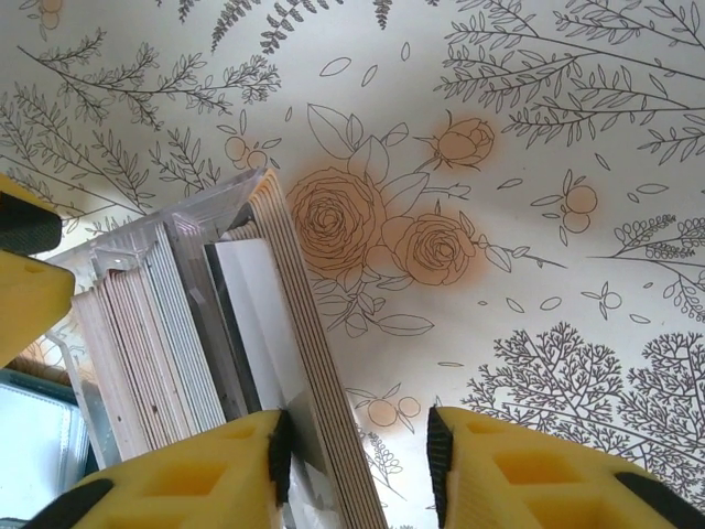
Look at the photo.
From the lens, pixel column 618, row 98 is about 14.3 centimetres away.
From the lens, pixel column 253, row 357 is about 9.8 centimetres away.
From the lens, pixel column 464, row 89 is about 15.3 centimetres away.
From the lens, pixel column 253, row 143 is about 17.0 centimetres away.
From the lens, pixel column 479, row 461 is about 6.7 centimetres away.
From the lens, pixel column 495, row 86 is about 15.0 centimetres away.
